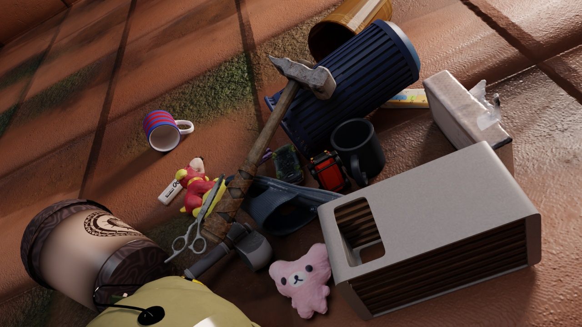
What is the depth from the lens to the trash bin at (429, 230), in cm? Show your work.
Edge pixels: (333, 279), (539, 212)
True span across the line of sight ≈ 27.2 cm
Apparent span = sqrt((539 - 333)^2 + (279 - 212)^2) = 217 px
Focal length ≈ 420 px
Distance from the camera = focal length * true span / apparent span = 420 * 27.2 / 217 = 52.6 cm
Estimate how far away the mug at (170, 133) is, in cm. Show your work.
Edge pixels: (143, 129), (194, 129)
True span across the line of sight ≈ 12.2 cm
Apparent span = 194 - 143 = 51 px
Distance from the camera = focal length * true span / apparent span = 420 * 12.2 / 51 = 100.5 cm
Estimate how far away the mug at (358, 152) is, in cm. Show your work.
Edge pixels: (344, 121), (375, 176)
True span across the line of sight ≈ 10.2 cm
Apparent span = sqrt((375 - 344)^2 + (176 - 121)^2) = 63 px
Distance from the camera = focal length * true span / apparent span = 420 * 10.2 / 63 = 68.0 cm
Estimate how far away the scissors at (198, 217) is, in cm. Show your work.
Edge pixels: (224, 178), (164, 263)
True span across the line of sight ≈ 17.1 cm
Apparent span = sqrt((224 - 164)^2 + (263 - 178)^2) = 104 px
Distance from the camera = focal length * true span / apparent span = 420 * 17.1 / 104 = 69.1 cm
